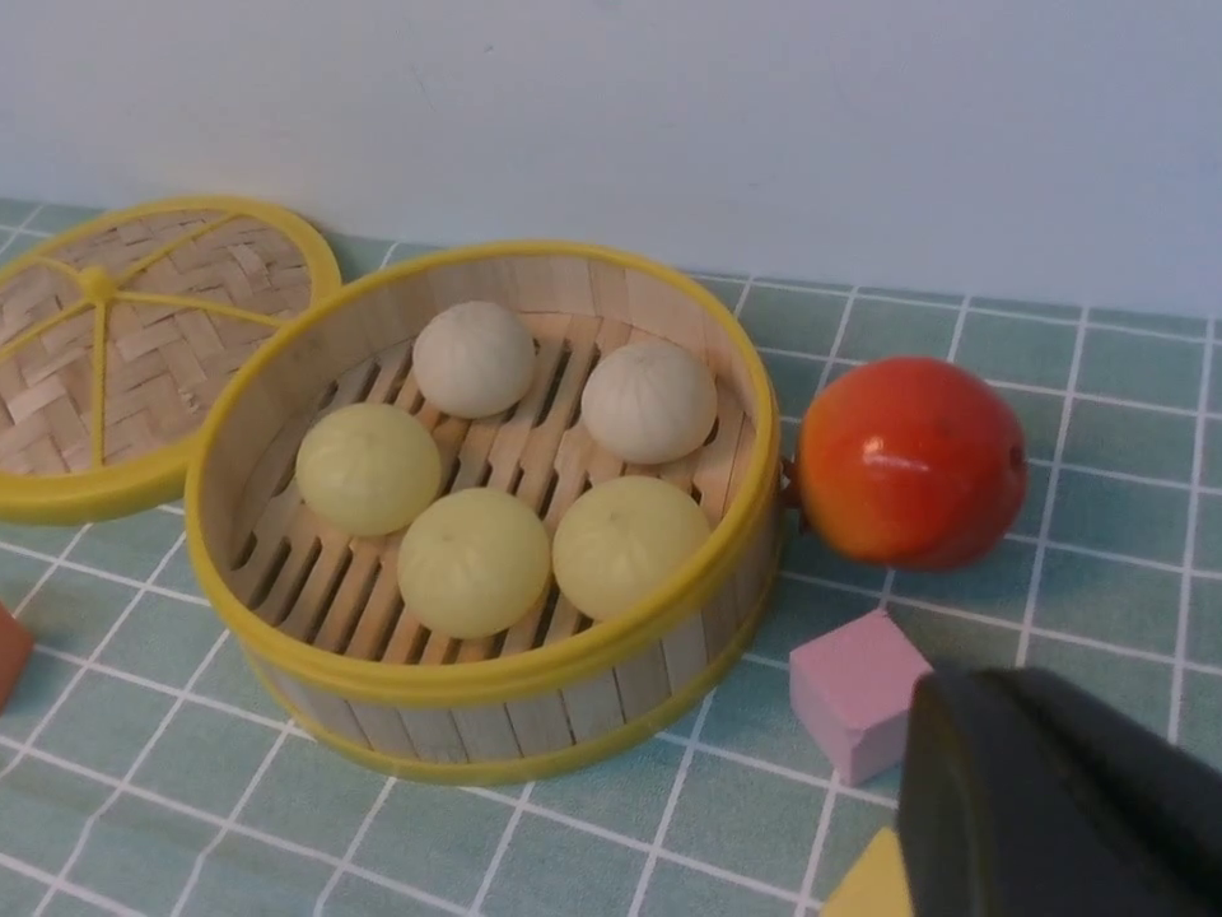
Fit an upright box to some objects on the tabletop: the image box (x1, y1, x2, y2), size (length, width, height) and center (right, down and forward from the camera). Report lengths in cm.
pink block: [789, 608, 931, 786]; [4.0, 3.8, 3.5]; [8.2, 8.2, 38.5] cm
red apple: [790, 357, 1027, 571]; [7.4, 5.2, 7.5]; [10.2, 1.2, 41.6] cm

